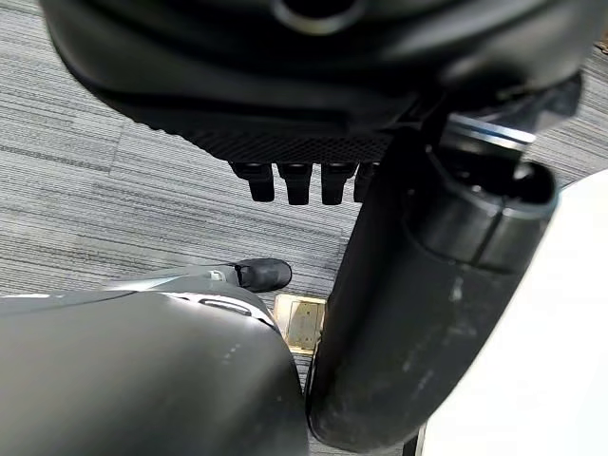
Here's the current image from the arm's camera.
If I'm looking through this camera, how far away is point column 201, row 327? No need to be exact.
=> 9 cm
How far is point column 41, row 271 from point column 266, row 370? No need to be exact.
=> 66 cm
Compute the depth of point column 41, row 271 in camera coordinates. No need to be exact.
=> 53 cm
